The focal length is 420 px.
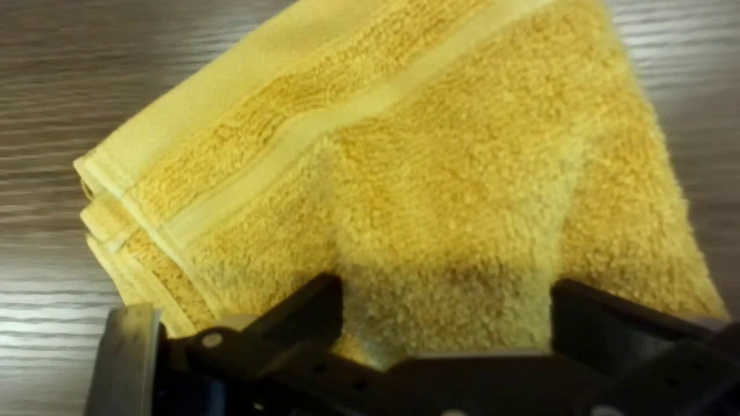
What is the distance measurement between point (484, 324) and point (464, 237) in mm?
28

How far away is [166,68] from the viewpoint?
0.15 m

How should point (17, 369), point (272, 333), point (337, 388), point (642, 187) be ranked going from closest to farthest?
point (337, 388) → point (272, 333) → point (642, 187) → point (17, 369)

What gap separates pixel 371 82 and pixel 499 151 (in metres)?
0.05

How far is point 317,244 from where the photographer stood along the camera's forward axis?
141mm

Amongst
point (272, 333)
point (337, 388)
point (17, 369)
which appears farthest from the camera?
point (17, 369)

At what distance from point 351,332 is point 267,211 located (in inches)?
1.92

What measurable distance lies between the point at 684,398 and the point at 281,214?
11.2 centimetres

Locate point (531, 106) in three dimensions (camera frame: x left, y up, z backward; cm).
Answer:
(-5.1, 3.2, -13.3)

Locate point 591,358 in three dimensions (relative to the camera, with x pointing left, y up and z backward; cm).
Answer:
(-6.2, -4.2, -11.9)

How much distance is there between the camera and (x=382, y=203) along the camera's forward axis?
136mm

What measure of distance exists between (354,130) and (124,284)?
0.10m

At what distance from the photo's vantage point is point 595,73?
0.432 ft

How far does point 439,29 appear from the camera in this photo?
13.7 cm

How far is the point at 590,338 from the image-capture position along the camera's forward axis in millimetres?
119

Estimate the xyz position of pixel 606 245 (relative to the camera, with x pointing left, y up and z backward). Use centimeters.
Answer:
(-7.3, -1.1, -13.0)

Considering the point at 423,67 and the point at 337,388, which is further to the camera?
the point at 423,67

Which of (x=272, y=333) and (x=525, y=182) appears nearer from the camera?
(x=272, y=333)

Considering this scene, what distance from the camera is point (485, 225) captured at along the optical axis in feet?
0.43

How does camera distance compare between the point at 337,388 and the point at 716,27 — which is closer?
the point at 337,388

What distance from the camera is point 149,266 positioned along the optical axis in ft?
0.48

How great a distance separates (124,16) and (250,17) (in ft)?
0.16

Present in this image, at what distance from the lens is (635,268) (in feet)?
0.42
